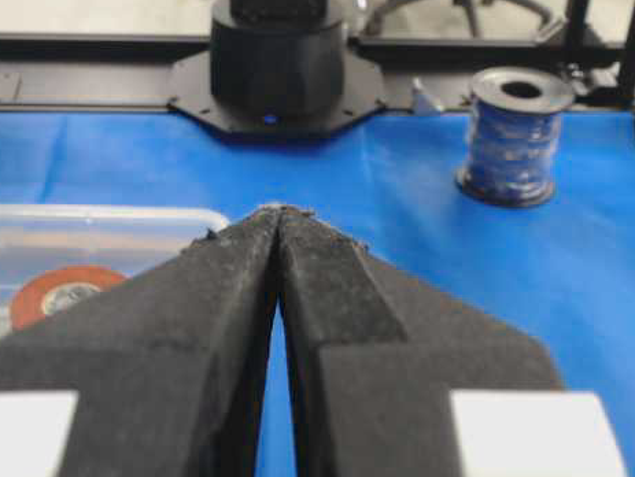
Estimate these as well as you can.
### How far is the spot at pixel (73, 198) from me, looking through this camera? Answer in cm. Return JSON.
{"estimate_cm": 67.9}

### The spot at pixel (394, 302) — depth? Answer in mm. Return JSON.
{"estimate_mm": 109}

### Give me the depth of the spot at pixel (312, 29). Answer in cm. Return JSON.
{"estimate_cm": 73.5}

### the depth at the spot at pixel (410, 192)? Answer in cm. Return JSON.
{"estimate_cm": 70.7}

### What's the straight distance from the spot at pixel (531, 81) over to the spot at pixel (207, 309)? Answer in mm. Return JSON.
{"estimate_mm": 616}

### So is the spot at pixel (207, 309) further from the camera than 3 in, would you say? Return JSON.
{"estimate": true}

